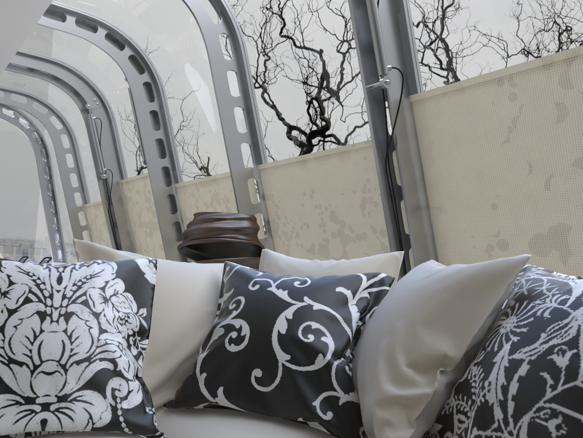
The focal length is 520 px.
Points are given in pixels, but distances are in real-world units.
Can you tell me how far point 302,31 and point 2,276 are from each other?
115 inches

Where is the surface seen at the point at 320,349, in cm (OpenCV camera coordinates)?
(8, 35, 140)

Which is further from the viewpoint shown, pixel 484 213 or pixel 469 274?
pixel 484 213

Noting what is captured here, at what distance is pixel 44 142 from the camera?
29.3ft

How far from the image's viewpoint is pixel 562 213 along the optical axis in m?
2.50

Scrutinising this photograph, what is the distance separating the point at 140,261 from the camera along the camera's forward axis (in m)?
1.59

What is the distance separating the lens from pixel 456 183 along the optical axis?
2.91 metres

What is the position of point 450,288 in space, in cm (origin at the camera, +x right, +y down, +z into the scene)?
(38, 17, 126)

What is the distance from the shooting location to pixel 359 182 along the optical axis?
3468 millimetres

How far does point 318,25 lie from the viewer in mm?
3569

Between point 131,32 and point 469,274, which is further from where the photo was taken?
point 131,32

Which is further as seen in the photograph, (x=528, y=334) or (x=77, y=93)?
(x=77, y=93)

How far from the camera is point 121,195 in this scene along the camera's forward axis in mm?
6669

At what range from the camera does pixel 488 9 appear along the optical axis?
2643 millimetres

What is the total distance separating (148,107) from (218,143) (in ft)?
3.58

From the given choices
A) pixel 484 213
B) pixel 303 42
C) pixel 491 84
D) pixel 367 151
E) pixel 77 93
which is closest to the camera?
pixel 491 84

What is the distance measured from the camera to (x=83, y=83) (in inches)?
253

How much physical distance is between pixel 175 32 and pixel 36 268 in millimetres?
3914

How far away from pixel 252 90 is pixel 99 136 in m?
3.07

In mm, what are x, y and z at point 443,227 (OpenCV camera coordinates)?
(883, 50, 3032)

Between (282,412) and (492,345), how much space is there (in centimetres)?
56

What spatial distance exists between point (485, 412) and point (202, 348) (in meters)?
0.82

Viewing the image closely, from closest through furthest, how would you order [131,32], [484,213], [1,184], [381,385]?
1. [381,385]
2. [484,213]
3. [131,32]
4. [1,184]
